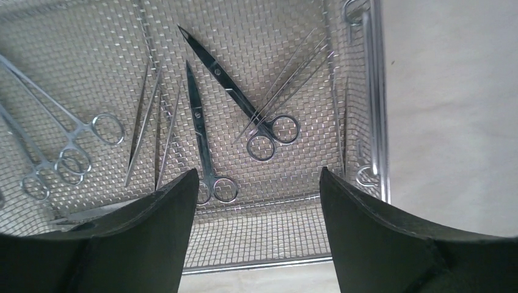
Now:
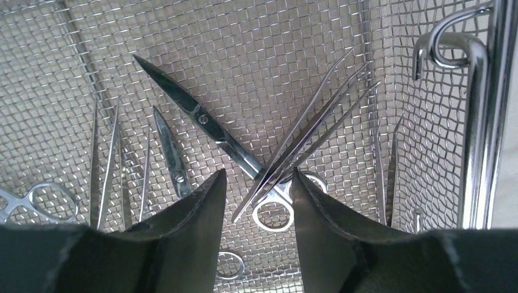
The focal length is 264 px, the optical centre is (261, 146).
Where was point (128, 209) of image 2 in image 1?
[158, 139]
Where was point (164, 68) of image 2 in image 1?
[195, 36]
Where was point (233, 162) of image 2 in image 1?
[235, 105]
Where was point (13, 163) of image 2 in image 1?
[85, 99]
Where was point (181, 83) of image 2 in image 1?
[207, 47]
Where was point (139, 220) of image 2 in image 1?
[164, 149]
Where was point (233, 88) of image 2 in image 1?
[238, 52]
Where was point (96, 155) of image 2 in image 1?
[142, 96]
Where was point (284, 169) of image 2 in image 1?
[270, 112]
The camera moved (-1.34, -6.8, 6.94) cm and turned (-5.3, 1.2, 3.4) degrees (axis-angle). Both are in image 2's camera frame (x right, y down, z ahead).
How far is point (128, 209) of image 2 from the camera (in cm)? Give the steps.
Match in image 1: (158, 139)
Lens distortion: small
With the camera's turn undone = (158, 139) rotated by (5.3, -1.2, -3.4) degrees = (150, 121)
Parallax in y = 121 - 209 = -88 px
Pixels from centre = 121 - 146 = -25 px
Depth = (focal length * move down - pixels from centre * move ahead) / parallax = (264 * (-6.8) - (-25) * 6.94) / (-88) = (-1795.2 - (-173.5)) / (-88) = -1621.7 / (-88) = 18.4 cm
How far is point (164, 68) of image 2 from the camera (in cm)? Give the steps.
Match in image 1: (195, 36)
Lens distortion: small
With the camera's turn undone = (195, 36) rotated by (5.3, -1.2, -3.4) degrees = (179, 10)
Parallax in y = 10 - 68 = -58 px
Pixels from centre = 10 - 146 = -136 px
Depth = (focal length * move down - pixels from centre * move ahead) / parallax = (264 * (-6.8) - (-136) * 6.94) / (-58) = (-1795.2 - (-943.84)) / (-58) = -851.36 / (-58) = 14.7 cm
